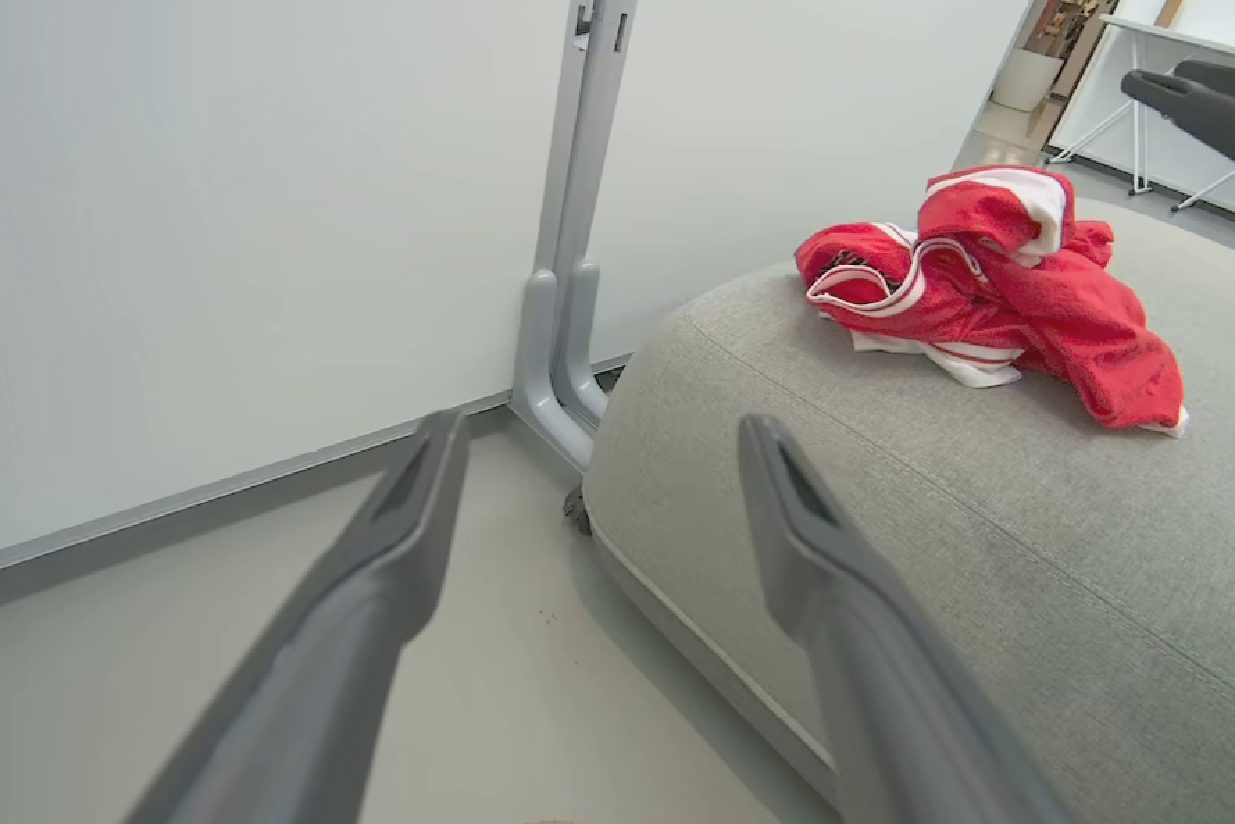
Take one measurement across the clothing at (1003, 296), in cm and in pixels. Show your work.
Actual size ≈ 13.8 cm
Edges: (977, 387), (1040, 171)
Size in the image = √((1040 − 977)² + (387 − 171)²) = 225 px
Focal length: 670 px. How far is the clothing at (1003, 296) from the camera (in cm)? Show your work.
Depth = focal length × actual size ÷ size in the image = 670 × 13.8 ÷ 225 = 41.1 cm
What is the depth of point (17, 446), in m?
0.51
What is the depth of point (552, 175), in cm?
69.9
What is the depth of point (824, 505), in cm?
9.4
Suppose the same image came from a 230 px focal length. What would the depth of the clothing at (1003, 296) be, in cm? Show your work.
Depth = focal length × actual size ÷ size in the image = 230 × 13.8 ÷ 225 = 14.1 cm
